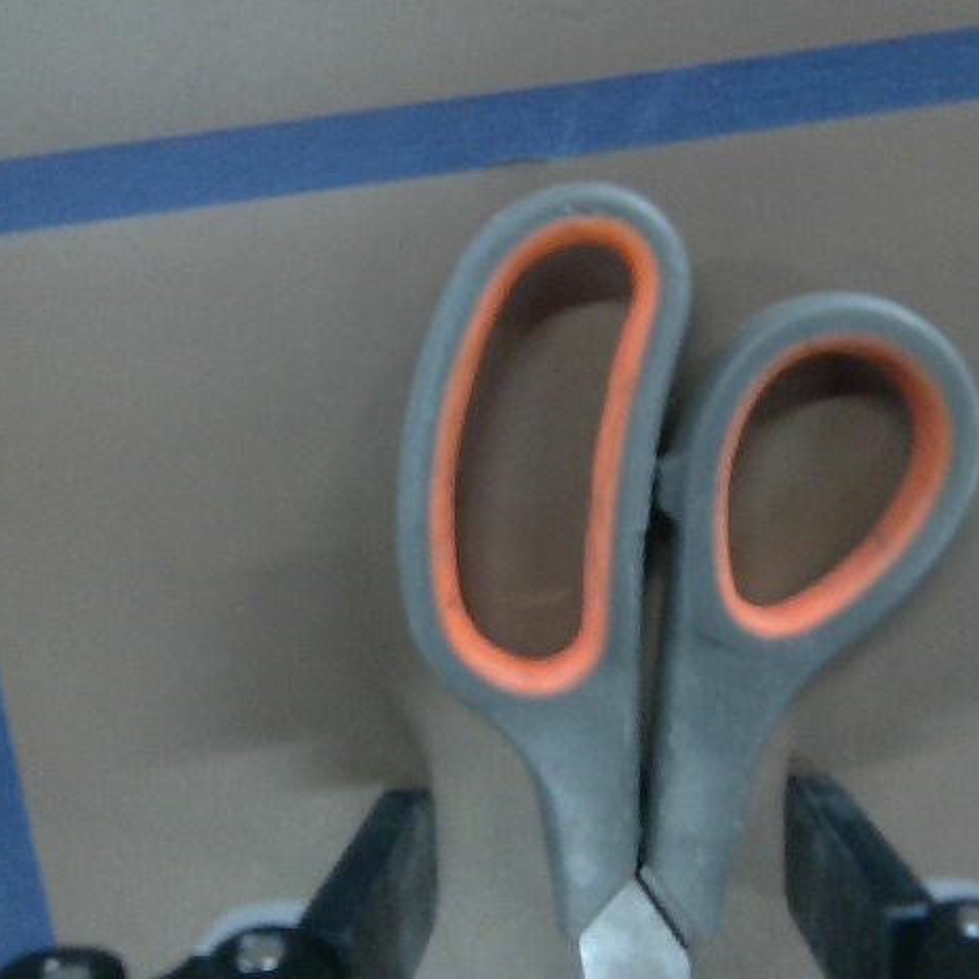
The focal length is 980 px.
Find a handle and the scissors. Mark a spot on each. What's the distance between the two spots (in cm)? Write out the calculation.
Handle: at (565, 706), depth: about 13.4 cm
Scissors: at (641, 862), depth: about 14.2 cm
Offset across the image: about 2.7 cm
Depth offset = 14.2 - 13.4 = 0.8 cm
Distance = sqrt(offset across the image^2 + depth offset^2) = sqrt(2.7^2 + 0.8^2) = 2.8 cm
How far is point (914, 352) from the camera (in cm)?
13.2
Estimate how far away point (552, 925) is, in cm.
15.0
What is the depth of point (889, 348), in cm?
13.2
